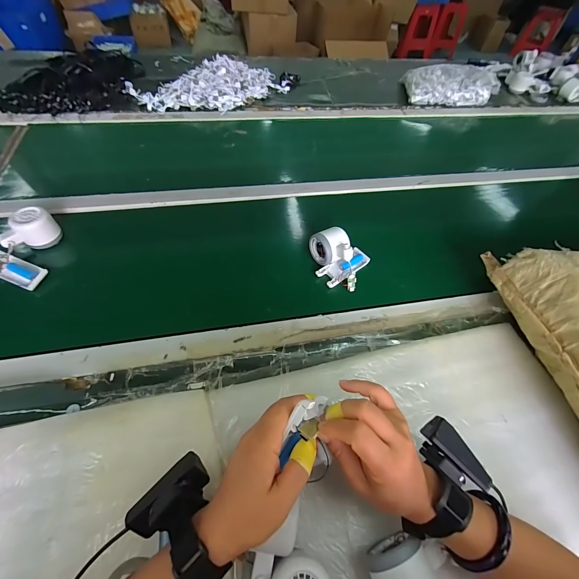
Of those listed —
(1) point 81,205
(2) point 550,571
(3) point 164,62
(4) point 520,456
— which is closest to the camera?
(2) point 550,571

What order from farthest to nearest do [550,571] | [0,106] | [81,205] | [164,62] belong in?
[164,62], [0,106], [81,205], [550,571]

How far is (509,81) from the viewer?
1059 mm

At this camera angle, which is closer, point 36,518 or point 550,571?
point 550,571

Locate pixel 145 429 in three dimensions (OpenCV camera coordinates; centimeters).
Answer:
(-17.5, 17.0, 35.4)

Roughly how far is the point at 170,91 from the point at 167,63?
10.01 inches

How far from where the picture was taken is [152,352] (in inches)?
16.55

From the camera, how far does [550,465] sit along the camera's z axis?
14.61 inches

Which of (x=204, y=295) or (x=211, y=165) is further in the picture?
(x=211, y=165)

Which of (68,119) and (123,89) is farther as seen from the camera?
(123,89)

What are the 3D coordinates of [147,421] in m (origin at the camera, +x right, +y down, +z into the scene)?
(-0.175, 0.163, 0.361)

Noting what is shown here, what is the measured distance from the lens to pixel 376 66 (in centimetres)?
109.1

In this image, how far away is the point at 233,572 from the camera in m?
0.293

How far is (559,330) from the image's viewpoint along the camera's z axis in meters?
0.393

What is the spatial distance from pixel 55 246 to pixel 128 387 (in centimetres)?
33.5

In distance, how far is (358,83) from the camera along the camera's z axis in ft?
3.472

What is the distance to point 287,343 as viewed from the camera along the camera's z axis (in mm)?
442

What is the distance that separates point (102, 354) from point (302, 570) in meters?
0.354

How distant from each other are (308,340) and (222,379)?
0.136 meters

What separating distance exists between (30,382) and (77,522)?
186 millimetres

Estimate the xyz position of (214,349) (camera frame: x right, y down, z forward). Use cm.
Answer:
(-11.0, 8.9, 42.9)

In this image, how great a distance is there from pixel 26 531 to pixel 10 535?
1.3cm

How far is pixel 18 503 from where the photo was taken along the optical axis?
30.9 centimetres
